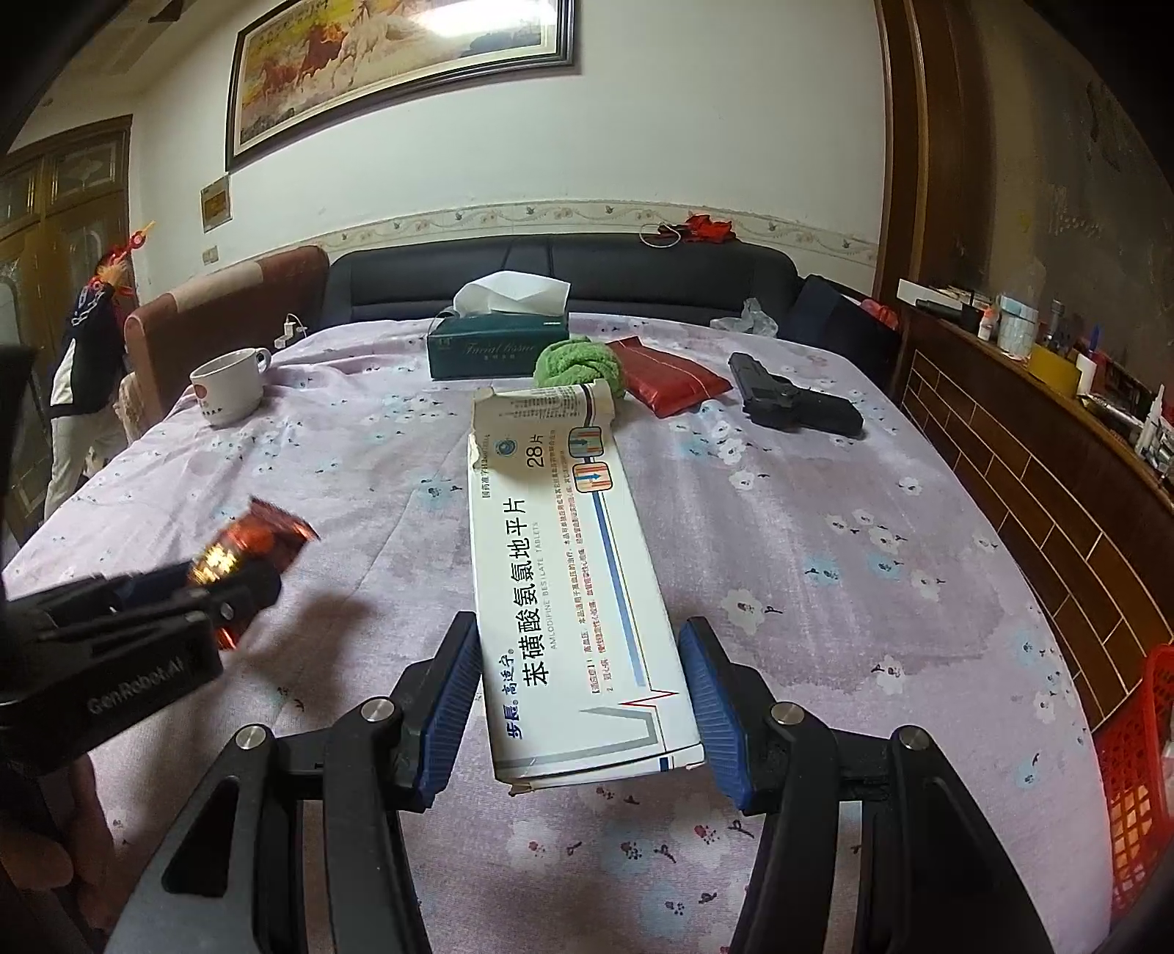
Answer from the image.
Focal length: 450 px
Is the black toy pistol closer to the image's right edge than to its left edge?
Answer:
yes
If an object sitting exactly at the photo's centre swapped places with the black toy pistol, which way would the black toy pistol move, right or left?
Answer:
left
